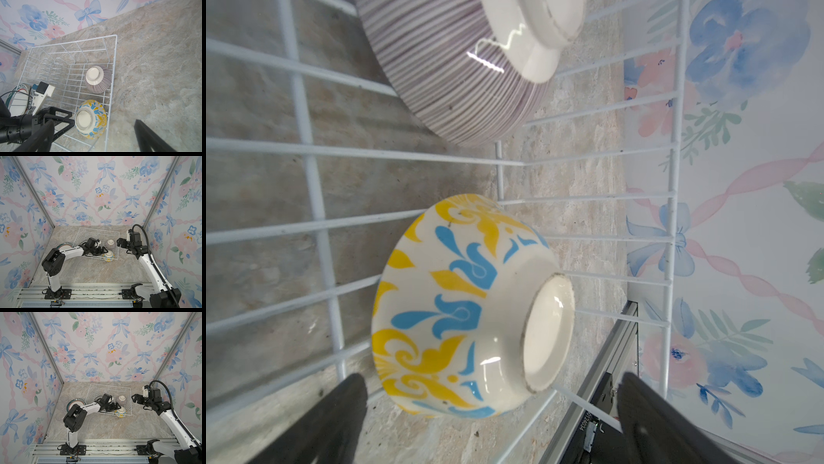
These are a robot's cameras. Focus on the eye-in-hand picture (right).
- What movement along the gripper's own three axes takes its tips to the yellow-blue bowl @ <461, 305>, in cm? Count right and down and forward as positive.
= [-1.2, -1.9, +2.0]
